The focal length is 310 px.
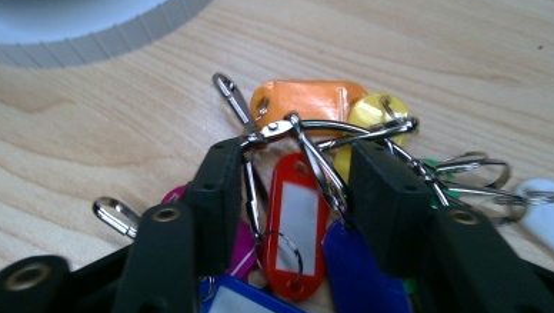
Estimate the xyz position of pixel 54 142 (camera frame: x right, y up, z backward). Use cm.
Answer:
(-8.9, 0.6, -12.2)

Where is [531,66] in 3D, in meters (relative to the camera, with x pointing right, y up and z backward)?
(0.109, 0.038, -0.133)

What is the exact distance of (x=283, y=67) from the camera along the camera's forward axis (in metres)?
0.134

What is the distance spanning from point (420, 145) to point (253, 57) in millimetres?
78

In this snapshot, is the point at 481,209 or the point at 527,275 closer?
the point at 527,275

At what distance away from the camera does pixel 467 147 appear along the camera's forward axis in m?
0.119

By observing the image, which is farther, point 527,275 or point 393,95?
point 393,95

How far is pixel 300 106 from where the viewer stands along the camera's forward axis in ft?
0.361

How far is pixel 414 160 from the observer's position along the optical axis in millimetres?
94

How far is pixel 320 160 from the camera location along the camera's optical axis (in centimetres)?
9.4

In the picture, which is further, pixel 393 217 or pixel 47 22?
pixel 47 22

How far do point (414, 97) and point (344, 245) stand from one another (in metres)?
0.075

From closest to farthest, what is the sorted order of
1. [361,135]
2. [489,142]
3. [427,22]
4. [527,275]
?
[527,275], [361,135], [489,142], [427,22]

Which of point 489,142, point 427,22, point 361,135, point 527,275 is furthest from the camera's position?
point 427,22

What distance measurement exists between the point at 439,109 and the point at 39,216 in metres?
0.158

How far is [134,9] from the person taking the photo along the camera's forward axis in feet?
0.426

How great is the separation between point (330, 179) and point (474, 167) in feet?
0.206

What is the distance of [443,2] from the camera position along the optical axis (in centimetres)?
14.8

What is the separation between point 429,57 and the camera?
0.135m

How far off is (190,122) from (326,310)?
0.278 feet

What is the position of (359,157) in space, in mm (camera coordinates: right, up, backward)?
(23, 0, -86)

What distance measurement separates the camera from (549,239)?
0.105 metres

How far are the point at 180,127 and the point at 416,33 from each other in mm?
112
